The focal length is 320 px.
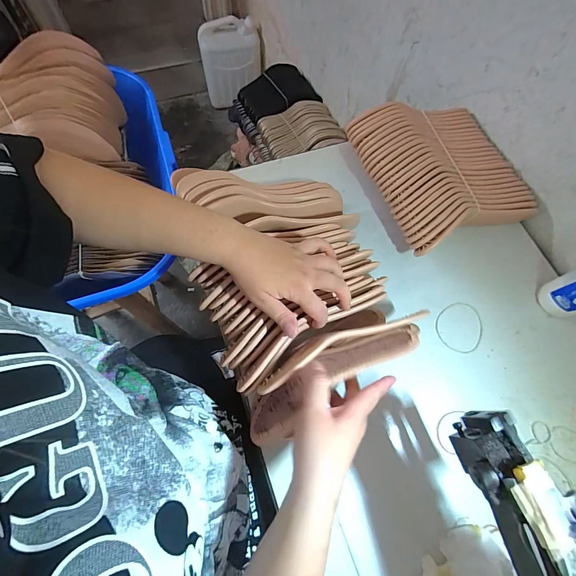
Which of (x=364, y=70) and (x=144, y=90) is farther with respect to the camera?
(x=364, y=70)

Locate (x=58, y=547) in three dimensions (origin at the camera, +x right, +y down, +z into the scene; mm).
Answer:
(-114, 128, 158)

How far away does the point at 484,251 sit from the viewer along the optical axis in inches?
19.99

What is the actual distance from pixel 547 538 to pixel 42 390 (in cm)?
35.0

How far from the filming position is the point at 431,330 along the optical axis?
46.4cm

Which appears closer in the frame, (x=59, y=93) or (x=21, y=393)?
(x=21, y=393)

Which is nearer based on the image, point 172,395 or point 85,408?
point 85,408

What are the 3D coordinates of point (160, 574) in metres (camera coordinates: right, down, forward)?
(-0.070, 0.157, 0.175)

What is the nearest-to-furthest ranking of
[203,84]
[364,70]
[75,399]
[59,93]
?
1. [75,399]
2. [59,93]
3. [364,70]
4. [203,84]

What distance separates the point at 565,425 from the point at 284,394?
0.377m

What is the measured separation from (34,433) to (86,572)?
7.5 centimetres

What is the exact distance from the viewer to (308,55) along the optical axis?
1.038 metres

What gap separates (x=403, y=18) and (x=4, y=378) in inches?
32.40

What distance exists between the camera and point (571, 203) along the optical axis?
457mm

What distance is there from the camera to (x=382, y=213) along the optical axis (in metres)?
0.527

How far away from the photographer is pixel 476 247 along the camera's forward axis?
509 millimetres

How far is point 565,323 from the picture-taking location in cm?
46.5

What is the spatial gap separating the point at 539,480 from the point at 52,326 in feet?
1.275

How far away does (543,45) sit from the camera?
1.381 feet

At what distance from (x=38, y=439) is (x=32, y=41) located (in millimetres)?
736

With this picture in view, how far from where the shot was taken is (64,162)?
12.23 inches

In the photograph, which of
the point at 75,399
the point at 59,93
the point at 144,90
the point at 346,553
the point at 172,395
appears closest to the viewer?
the point at 75,399

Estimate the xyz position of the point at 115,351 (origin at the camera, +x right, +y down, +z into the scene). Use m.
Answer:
(-0.159, 0.059, 0.295)
